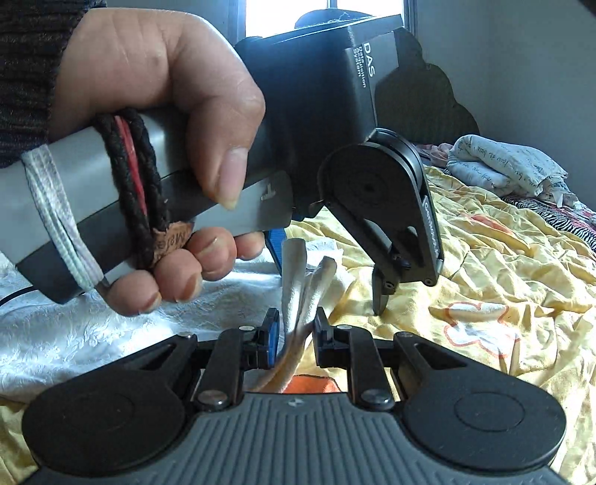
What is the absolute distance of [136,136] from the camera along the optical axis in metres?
0.064

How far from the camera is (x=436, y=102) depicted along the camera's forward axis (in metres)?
1.454

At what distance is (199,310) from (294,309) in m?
0.094

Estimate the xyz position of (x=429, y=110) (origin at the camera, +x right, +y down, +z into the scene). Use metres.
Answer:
(0.853, -0.887, 1.467)

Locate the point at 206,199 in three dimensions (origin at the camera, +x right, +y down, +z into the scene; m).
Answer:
(-0.029, -0.017, 0.087)

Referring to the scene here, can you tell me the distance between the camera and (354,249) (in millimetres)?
273

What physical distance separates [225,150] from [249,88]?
2.1 cm

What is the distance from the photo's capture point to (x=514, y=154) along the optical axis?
62.3cm

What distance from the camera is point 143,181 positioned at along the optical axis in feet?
0.222

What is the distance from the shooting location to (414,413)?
4.9 cm

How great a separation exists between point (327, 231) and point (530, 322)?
225 millimetres

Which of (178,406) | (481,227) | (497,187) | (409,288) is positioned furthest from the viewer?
(497,187)

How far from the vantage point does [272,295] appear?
0.193m

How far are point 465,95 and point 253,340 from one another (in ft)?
7.121

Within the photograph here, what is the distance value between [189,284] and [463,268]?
25.3cm

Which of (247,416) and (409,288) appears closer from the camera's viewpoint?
(247,416)

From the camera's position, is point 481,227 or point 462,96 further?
point 462,96

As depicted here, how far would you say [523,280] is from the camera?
0.215 metres

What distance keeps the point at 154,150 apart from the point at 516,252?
37.1cm

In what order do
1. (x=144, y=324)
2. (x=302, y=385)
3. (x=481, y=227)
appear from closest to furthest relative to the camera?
(x=302, y=385), (x=144, y=324), (x=481, y=227)

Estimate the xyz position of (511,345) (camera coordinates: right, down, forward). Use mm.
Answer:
(155, 68, 147)

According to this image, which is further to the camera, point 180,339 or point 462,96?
point 462,96

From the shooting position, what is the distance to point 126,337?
0.150m
